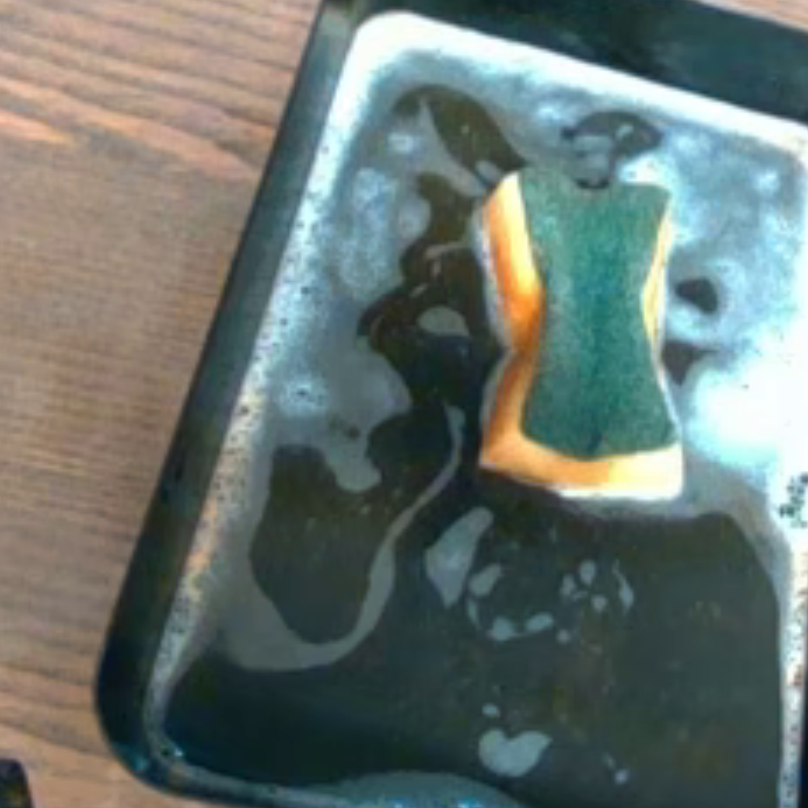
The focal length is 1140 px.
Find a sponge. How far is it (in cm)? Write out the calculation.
Location: (578, 435)
Opposite edges: (580, 490), (584, 189)
Apparent size = sqrt((584 - 580)^2 + (490 - 189)^2) = 301 px
Real size: about 8.6 cm
Depth = focal length * real size / apparent size = 1140 * 8.6 / 301 = 32.6 cm
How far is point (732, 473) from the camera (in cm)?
33.7
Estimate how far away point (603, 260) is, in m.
0.318
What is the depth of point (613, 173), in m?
0.372
